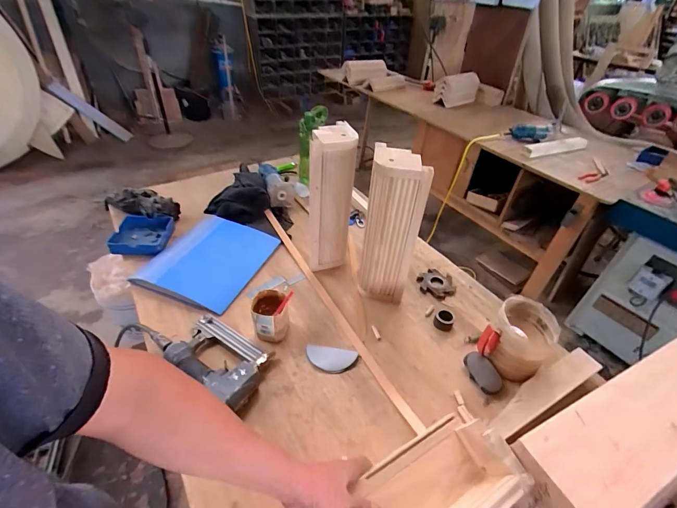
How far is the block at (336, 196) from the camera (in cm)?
90.2
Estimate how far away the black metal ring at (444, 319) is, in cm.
82.7
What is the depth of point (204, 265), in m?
0.936
